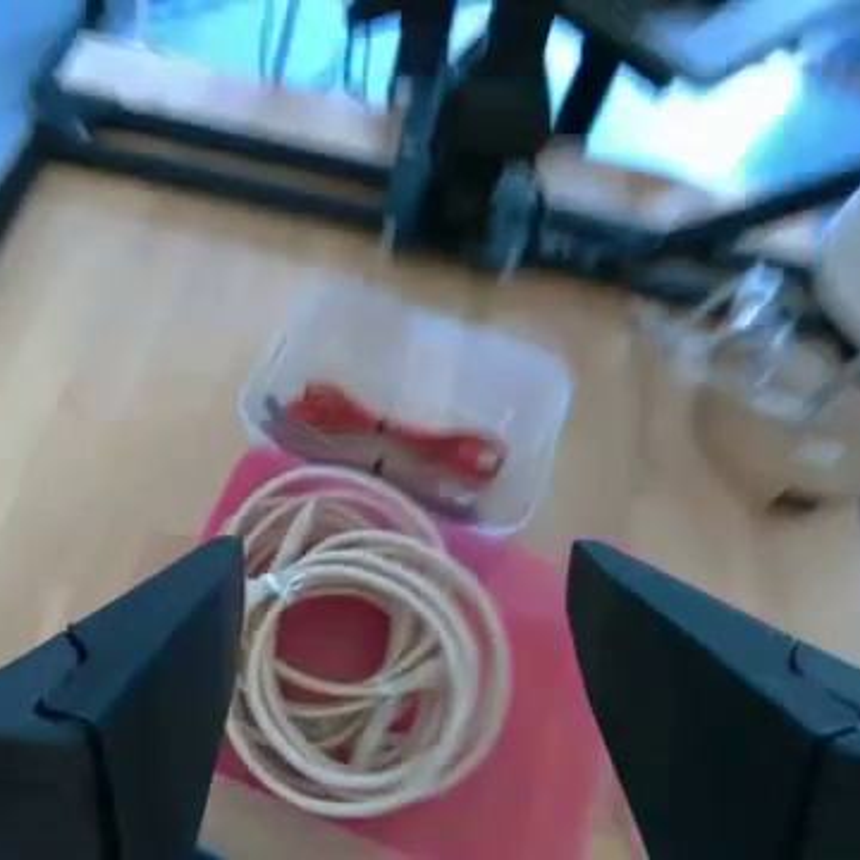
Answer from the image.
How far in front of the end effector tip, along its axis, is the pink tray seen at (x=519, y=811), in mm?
232 millimetres

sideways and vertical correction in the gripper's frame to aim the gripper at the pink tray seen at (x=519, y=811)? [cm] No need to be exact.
9 centimetres to the right and 28 centimetres down

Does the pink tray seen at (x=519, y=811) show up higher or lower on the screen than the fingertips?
lower

